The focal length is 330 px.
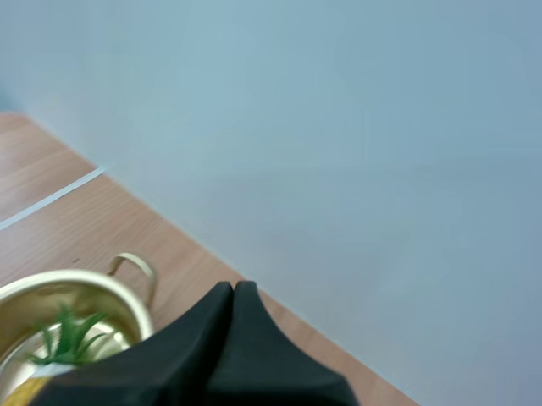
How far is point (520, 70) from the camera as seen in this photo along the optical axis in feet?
0.502

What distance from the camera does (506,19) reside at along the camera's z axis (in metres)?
0.146

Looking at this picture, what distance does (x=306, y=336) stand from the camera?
0.396 meters

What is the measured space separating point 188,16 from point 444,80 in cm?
18.0

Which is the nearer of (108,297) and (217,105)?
(217,105)

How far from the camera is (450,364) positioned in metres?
0.296

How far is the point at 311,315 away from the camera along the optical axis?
1.254ft

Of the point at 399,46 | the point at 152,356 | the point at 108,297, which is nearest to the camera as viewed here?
the point at 152,356

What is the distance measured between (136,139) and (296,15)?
9.94 inches

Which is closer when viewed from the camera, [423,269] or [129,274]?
[423,269]

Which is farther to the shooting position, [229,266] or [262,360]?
[229,266]

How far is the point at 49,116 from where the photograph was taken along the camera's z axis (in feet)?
1.552

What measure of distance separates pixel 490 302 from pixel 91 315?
34.8cm

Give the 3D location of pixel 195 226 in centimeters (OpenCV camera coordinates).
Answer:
(-9.9, 2.5, 41.9)

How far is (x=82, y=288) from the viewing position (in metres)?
0.315

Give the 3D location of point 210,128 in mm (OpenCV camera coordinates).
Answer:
(-56, -70, 294)

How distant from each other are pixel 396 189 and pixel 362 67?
84mm

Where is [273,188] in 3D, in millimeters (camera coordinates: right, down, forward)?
(0, -16, 293)

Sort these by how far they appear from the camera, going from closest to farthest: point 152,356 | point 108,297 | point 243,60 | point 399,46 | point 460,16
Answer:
point 152,356, point 460,16, point 399,46, point 243,60, point 108,297

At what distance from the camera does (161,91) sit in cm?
30.3

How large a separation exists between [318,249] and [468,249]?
0.126 metres

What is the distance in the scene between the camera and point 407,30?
0.552 ft

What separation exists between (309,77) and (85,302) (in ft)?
0.956
